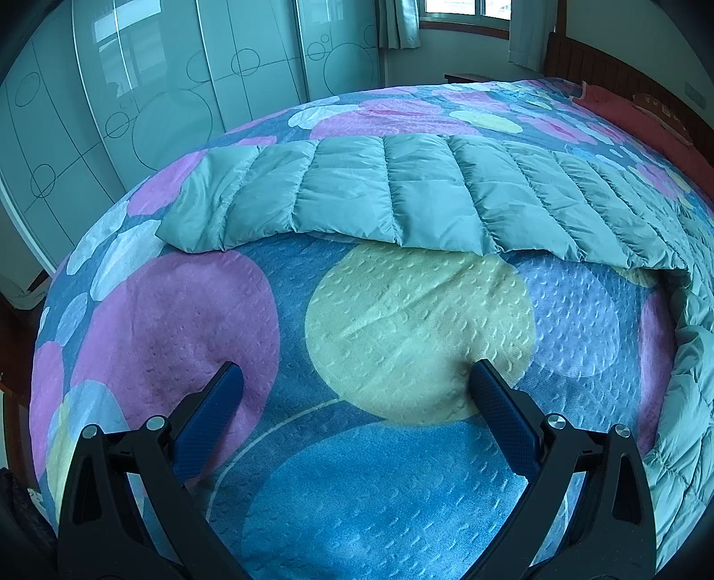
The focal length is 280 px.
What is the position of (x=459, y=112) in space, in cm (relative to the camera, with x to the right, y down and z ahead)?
(14.1, -24.4, 30.5)

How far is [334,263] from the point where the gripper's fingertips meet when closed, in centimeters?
4.8

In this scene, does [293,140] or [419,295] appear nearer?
[419,295]

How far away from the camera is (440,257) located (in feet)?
0.44

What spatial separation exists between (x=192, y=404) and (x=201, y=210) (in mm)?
137

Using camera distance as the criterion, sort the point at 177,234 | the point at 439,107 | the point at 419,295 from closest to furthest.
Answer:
the point at 419,295
the point at 177,234
the point at 439,107

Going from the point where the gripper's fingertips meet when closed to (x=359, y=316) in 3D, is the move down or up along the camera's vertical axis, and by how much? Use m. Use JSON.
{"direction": "up", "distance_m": 0.023}

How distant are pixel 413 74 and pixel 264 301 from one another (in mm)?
2320

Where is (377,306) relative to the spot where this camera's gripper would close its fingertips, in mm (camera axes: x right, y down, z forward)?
(9, -27, -11)

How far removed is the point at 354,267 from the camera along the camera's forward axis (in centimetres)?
13.3

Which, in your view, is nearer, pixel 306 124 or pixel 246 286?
pixel 246 286

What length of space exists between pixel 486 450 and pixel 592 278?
12.1cm

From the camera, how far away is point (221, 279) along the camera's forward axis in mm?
135

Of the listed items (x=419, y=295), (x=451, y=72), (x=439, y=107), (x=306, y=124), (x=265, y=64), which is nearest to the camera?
(x=419, y=295)

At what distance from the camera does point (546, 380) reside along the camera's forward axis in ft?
0.30

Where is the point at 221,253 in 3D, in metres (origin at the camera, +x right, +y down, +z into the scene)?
(-0.081, -0.021, 0.148)

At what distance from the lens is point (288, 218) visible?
133mm

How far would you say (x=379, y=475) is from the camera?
0.259ft

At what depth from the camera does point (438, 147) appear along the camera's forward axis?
18.5 cm

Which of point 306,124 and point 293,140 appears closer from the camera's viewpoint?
point 293,140

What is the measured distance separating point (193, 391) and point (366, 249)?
108mm

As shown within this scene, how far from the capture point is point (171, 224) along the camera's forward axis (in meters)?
0.14

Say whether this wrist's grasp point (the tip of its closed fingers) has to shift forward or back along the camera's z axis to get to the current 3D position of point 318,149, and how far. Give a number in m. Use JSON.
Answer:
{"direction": "forward", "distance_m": 0.063}

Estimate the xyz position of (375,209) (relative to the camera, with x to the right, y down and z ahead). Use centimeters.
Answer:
(0.9, -3.9, 13.4)

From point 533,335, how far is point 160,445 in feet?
0.48

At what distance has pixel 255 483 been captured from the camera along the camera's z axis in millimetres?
76
